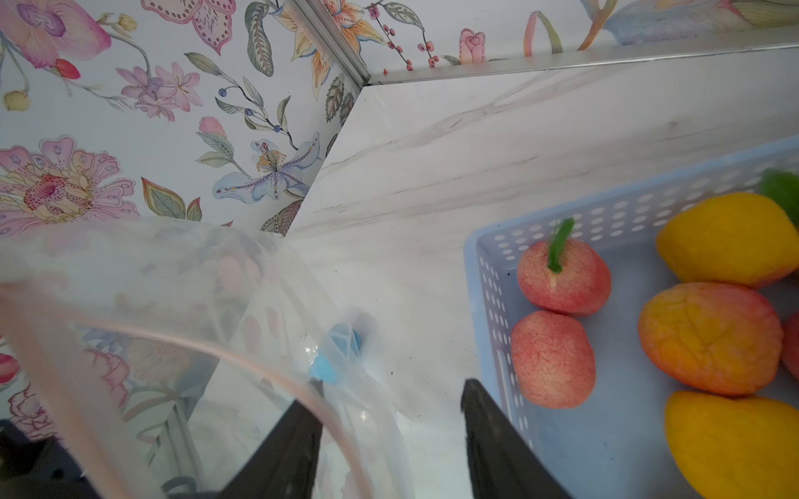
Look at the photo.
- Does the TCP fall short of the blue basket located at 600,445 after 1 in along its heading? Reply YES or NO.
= YES
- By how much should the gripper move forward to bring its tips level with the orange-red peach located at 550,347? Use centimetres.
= 8.7
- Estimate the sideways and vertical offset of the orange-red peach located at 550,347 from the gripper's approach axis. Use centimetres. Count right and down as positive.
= [+11.5, +6.8]
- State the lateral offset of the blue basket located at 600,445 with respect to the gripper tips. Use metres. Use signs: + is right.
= +0.160
